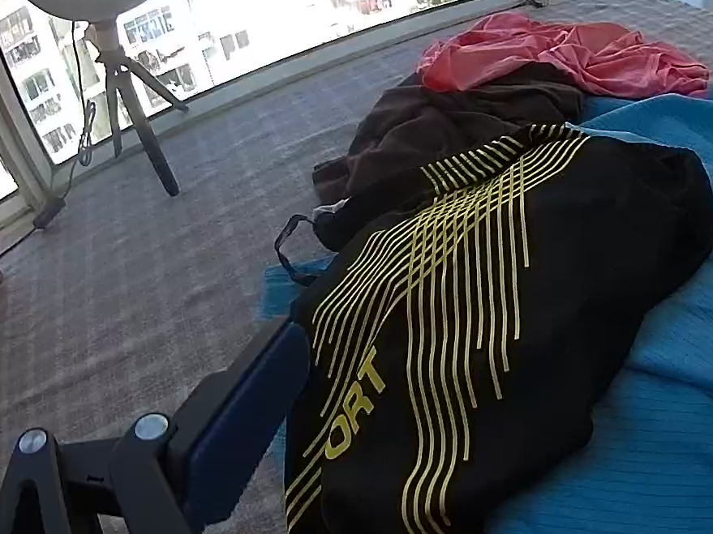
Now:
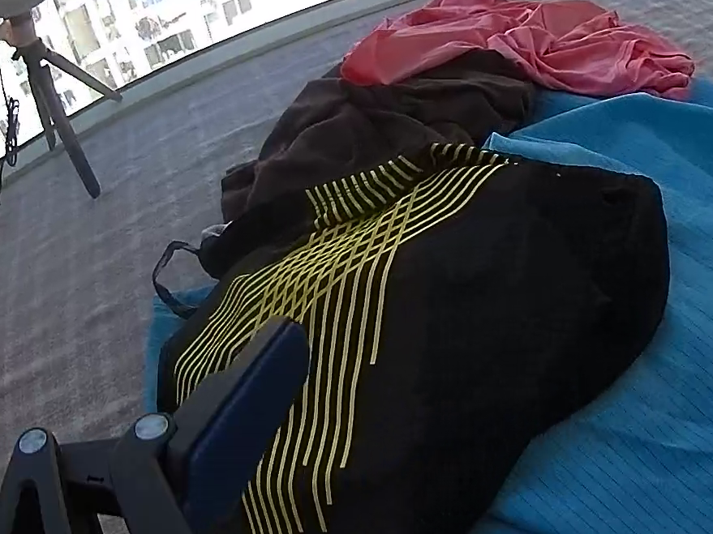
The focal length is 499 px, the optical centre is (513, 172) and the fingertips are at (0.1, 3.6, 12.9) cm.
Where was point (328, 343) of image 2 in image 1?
[477, 267]
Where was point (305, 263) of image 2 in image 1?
[443, 213]
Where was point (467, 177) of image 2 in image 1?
[564, 147]
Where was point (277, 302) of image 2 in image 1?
[427, 241]
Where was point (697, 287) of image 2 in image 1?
out of view
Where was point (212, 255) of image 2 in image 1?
[330, 228]
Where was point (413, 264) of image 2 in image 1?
[538, 206]
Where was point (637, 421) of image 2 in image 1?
[712, 300]
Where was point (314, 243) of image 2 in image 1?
[439, 204]
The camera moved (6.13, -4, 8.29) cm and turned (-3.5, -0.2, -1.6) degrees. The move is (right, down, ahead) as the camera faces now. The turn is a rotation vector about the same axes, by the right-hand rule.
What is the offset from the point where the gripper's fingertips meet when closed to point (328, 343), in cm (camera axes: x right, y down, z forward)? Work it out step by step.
Match in image 1: (477, 267)
Lens distortion: too large to triangulate
Depth ≈ 19.1 cm
Right of the camera ≈ -7.8 cm
Down from the camera ≈ 7.2 cm
From the fingertips = (right, down, depth) − fingertips = (-7.8, 7.2, 19.1) − (0.1, 3.6, 12.9) = (-7.9, 3.6, 6.2) cm
Between the fingers? no
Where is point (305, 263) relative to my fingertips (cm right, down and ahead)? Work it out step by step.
Match in image 1: (443, 213)
Lens distortion: too large to triangulate
Depth ≈ 23.4 cm
Right of the camera ≈ -10.5 cm
Down from the camera ≈ 4.6 cm
From the fingertips = (right, down, depth) − fingertips = (-10.5, 4.6, 23.4) − (0.1, 3.6, 12.9) = (-10.6, 1.0, 10.5) cm
Between the fingers? no
